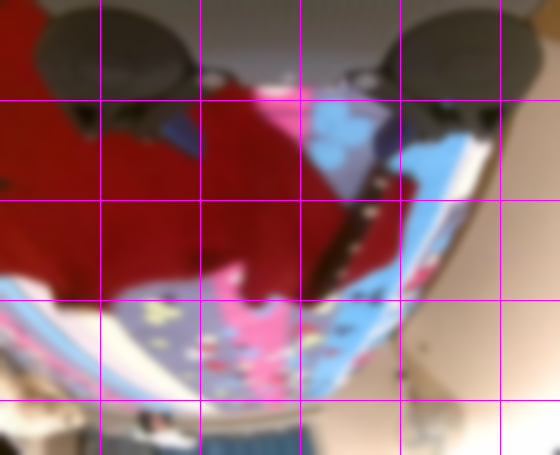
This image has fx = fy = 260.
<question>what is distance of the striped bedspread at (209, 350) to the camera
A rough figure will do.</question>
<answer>Somewhere near 497 mm.</answer>
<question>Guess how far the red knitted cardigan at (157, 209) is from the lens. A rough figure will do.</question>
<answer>The depth is 232 mm.</answer>
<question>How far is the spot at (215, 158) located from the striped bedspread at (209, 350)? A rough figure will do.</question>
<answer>Around 449 mm.</answer>
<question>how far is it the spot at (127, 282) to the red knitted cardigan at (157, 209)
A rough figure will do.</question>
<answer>They're about 122 mm apart.</answer>
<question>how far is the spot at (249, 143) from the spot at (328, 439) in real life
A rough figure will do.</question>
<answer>Around 1834 mm, point to point.</answer>
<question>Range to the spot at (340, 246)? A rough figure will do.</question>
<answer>Somewhere near 301 mm.</answer>
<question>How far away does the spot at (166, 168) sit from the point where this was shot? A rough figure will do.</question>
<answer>The spot at (166, 168) sits about 209 mm away.</answer>
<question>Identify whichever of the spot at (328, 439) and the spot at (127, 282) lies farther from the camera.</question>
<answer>The farther one is the spot at (328, 439).</answer>
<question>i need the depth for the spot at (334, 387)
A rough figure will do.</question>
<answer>Approximately 950 mm.</answer>
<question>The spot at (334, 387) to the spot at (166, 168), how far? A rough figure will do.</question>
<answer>That's roughly 1112 mm.</answer>
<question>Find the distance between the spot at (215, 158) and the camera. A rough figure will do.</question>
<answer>That's 215 mm.</answer>
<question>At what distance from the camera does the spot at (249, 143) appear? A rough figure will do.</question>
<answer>Estimated at 215 mm.</answer>
